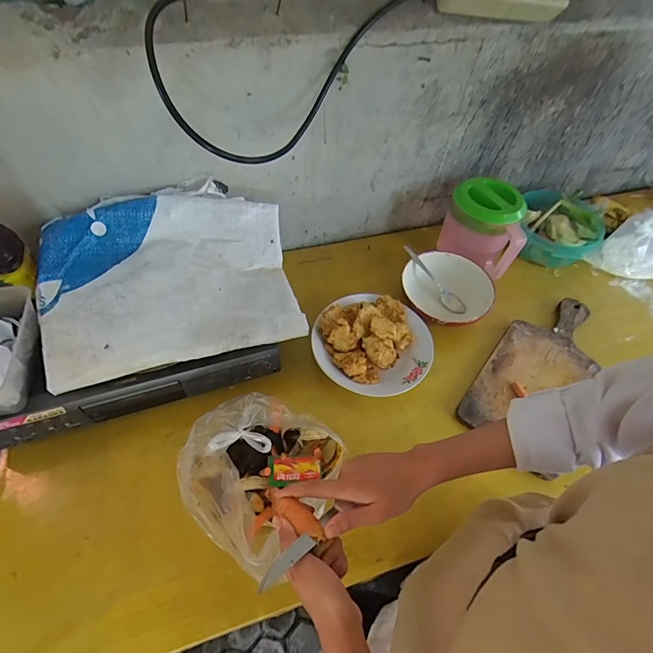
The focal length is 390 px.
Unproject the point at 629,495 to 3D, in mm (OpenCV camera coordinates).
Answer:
(185, 104, 236)

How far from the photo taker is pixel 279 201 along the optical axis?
0.728 meters

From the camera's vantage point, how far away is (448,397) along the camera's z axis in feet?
2.127

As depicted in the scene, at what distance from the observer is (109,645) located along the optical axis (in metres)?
0.443

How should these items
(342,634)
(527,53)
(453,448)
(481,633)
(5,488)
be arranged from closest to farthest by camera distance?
1. (481,633)
2. (342,634)
3. (453,448)
4. (5,488)
5. (527,53)

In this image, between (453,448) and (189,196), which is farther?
(189,196)

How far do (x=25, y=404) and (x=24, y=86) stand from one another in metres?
0.393

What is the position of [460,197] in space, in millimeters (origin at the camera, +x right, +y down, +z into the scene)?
(252, -243, 725)

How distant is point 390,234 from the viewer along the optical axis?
872mm

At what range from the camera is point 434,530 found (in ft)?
1.747

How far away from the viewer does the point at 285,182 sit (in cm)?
69.8

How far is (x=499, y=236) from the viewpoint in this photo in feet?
2.382

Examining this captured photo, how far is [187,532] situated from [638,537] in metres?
0.493

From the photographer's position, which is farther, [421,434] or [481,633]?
[421,434]

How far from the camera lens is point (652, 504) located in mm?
220

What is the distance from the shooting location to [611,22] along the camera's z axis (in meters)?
0.652

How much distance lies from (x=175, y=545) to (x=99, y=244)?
0.434m

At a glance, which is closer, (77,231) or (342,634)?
(342,634)

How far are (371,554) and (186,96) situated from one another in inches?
26.00

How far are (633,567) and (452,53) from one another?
2.233 ft

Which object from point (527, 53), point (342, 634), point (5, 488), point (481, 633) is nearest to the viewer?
point (481, 633)

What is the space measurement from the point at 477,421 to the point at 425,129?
1.684 ft

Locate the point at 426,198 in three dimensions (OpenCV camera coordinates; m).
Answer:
(0.218, -0.279, 0.841)
